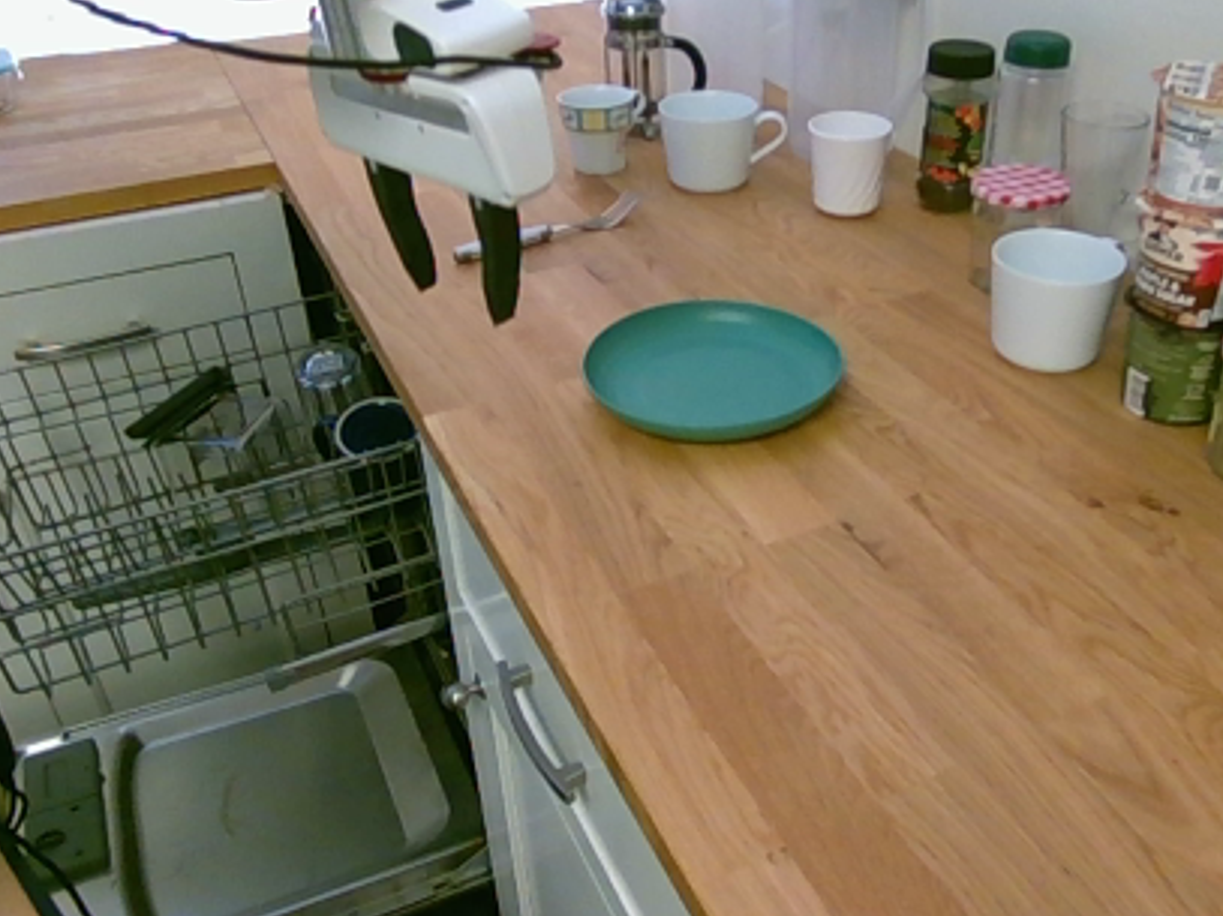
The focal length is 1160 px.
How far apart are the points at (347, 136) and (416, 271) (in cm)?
9.9
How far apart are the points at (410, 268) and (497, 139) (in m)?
0.19
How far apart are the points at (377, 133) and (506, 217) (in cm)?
10.2
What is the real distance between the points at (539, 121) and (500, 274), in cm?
11.4
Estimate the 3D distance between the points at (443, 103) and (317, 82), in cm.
13.3
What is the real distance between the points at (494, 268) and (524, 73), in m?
0.13
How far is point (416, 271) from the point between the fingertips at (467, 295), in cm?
4.3
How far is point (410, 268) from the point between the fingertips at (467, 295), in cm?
4.8
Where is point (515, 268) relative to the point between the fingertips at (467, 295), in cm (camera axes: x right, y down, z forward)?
4.1, -1.2, -4.3
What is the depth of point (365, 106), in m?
0.73
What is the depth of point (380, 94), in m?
0.71
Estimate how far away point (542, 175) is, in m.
0.68
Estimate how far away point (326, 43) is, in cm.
72.4
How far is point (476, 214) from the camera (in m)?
0.71
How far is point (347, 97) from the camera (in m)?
0.74
